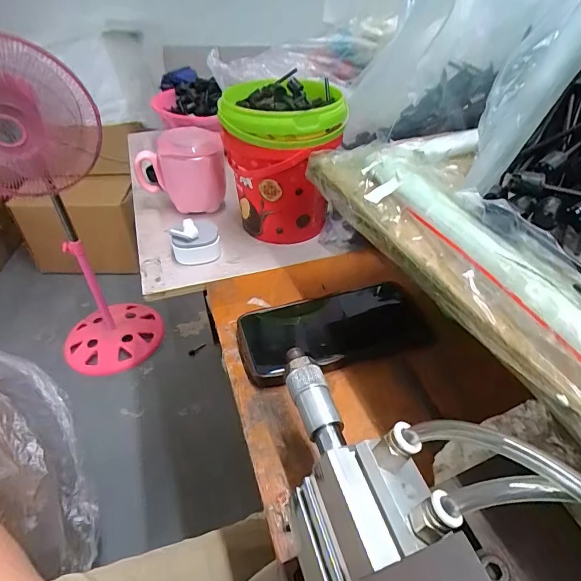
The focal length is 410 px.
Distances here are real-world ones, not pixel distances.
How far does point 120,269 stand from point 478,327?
5.115 ft

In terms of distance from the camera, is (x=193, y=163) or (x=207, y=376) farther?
(x=207, y=376)

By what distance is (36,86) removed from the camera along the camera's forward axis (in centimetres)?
79.7

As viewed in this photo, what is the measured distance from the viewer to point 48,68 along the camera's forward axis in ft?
2.602

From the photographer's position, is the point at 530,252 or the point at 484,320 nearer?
the point at 484,320

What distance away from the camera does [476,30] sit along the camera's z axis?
506mm

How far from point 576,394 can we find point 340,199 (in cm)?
20.2

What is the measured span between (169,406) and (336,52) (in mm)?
967

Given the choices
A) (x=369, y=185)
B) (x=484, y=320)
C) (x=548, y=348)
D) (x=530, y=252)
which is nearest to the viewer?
(x=548, y=348)

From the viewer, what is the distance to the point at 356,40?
2.100 ft

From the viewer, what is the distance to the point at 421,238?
0.248 metres

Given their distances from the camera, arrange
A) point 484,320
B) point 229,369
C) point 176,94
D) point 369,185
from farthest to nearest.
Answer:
1. point 176,94
2. point 229,369
3. point 369,185
4. point 484,320

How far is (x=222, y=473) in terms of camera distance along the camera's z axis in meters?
0.983

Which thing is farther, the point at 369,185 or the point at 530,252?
the point at 369,185

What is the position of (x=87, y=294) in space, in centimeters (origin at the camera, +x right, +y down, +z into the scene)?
(-76.2, 1.7, 152.4)

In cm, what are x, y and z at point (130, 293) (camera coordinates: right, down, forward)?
(-66.0, 1.4, 167.0)

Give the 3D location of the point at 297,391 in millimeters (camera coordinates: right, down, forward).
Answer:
(4, 61, 245)

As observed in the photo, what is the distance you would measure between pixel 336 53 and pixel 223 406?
0.898 metres

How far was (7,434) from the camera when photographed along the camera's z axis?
2.091 feet

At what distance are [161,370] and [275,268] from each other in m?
0.930

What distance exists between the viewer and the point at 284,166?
414 mm

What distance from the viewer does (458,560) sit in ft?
0.468

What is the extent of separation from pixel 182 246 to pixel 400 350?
25.5 cm
